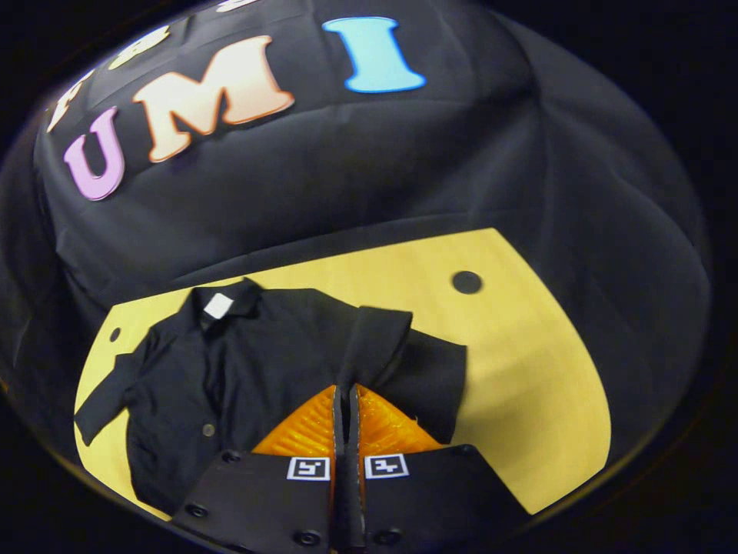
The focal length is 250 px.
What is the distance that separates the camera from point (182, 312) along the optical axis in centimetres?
40.8

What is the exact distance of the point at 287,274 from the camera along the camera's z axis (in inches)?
18.70

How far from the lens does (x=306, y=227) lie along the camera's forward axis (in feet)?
1.945

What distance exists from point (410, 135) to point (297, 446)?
60.5 centimetres

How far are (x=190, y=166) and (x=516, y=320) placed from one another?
71.3 cm

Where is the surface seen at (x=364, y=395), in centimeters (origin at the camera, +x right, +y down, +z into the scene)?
(-0.1, 7.1, 12.2)

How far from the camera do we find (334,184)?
20.99 inches

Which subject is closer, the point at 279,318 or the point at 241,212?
the point at 279,318

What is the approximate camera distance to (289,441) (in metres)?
0.075

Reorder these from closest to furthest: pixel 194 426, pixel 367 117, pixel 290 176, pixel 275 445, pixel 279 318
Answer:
1. pixel 275 445
2. pixel 194 426
3. pixel 279 318
4. pixel 367 117
5. pixel 290 176

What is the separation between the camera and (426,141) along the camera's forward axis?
19.55 inches

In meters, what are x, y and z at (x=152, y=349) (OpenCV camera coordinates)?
(-0.426, 0.153, 0.345)

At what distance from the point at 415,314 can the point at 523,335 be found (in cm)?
16.0

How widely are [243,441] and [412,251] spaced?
444 mm

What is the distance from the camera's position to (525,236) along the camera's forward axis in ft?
2.359

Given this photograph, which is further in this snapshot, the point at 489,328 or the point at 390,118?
the point at 390,118

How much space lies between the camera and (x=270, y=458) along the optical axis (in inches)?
2.25

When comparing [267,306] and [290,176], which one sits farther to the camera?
[290,176]

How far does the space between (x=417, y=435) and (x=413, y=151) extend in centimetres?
58.9

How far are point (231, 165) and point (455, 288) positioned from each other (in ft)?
1.730

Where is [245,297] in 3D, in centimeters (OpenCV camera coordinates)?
(-21.1, 3.6, 39.9)

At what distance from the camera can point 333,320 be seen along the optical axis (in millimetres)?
354

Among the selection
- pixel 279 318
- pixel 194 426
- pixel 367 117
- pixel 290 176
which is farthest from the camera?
pixel 290 176
